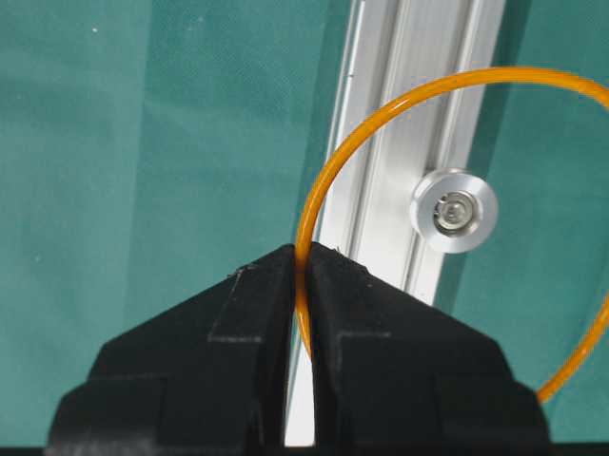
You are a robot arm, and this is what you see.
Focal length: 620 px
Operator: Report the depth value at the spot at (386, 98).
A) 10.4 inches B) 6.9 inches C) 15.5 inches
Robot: A) 10.4 inches
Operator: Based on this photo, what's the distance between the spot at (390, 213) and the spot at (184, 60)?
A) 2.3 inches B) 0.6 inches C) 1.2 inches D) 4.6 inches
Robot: D) 4.6 inches
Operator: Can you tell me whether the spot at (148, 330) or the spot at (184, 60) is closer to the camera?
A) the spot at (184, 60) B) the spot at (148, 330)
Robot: B) the spot at (148, 330)
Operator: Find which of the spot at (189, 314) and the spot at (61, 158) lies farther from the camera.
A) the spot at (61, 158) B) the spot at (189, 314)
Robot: A) the spot at (61, 158)
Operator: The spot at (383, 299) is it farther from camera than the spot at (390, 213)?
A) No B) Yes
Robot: A) No
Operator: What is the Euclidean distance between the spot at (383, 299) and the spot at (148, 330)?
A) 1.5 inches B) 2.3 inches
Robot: A) 1.5 inches
